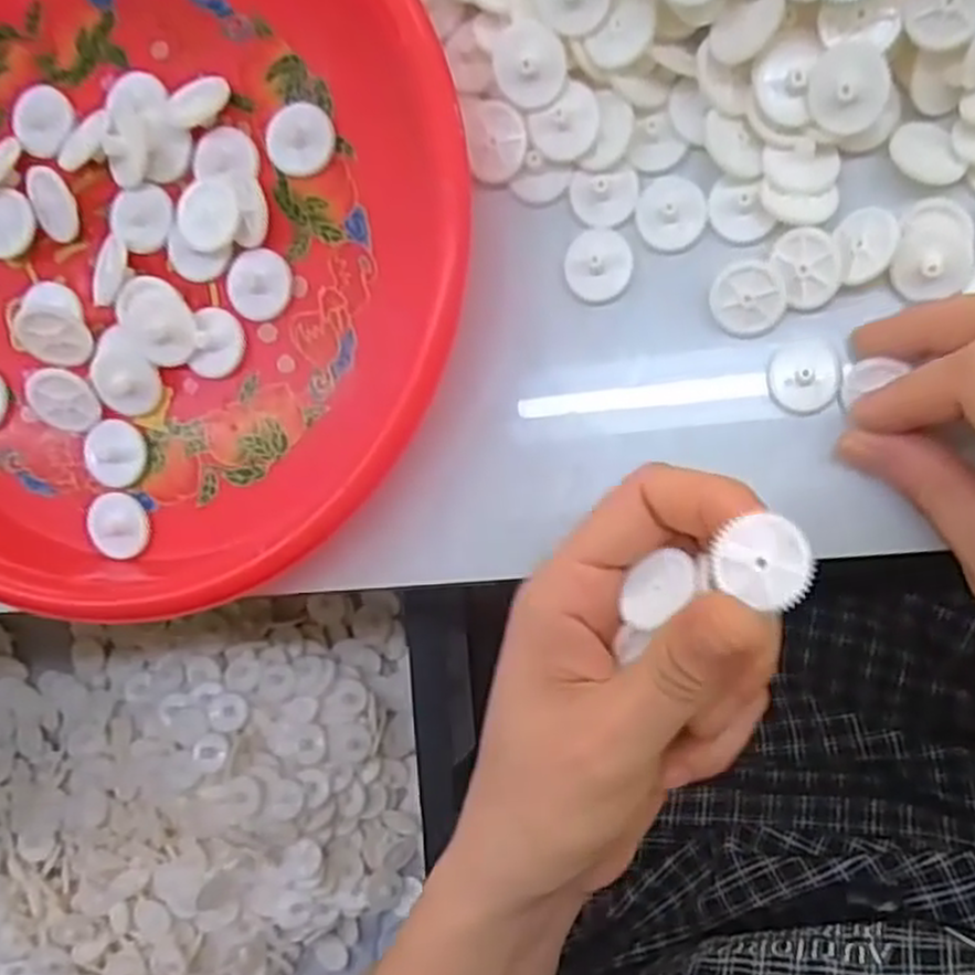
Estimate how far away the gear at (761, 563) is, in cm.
18.7
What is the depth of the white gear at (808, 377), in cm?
25.5
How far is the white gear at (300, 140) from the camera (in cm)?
27.0
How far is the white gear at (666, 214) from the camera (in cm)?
25.9
